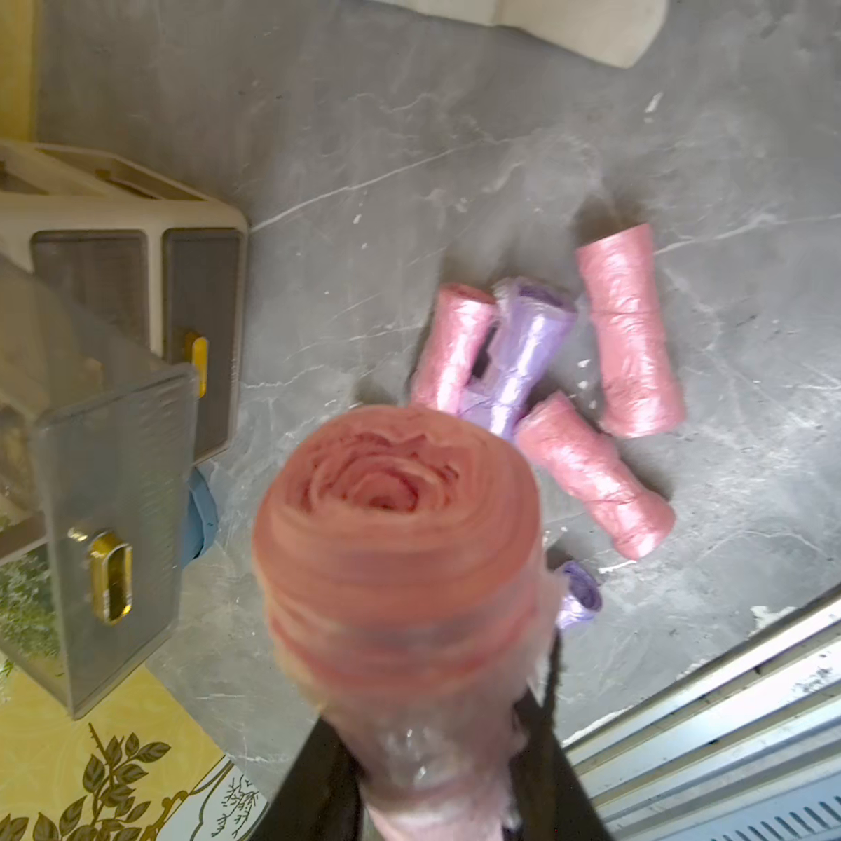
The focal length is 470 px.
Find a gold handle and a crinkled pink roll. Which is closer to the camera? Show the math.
Gold handle: at (111, 550), depth ≈ 20.9 cm
Crinkled pink roll: at (559, 442), depth ≈ 28.3 cm
Depths: 20.9 < 28.3
Closer to the camera: gold handle
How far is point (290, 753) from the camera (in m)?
0.608
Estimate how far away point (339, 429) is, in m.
0.086
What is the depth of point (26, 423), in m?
0.168
